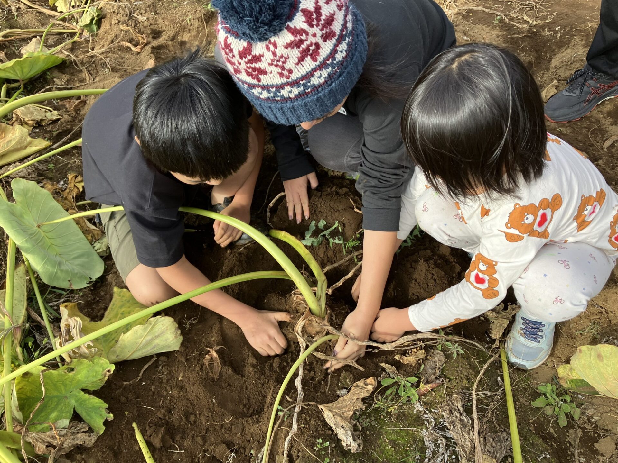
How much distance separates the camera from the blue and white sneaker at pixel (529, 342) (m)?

About 1.025 m.

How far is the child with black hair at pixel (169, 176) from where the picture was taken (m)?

About 0.984 m.

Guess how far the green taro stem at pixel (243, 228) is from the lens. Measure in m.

About 0.944 m.

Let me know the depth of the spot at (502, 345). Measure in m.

About 1.087 m.

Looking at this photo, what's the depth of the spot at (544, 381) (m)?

About 1.057 m.

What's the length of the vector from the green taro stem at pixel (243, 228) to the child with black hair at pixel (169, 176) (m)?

About 0.165 m.

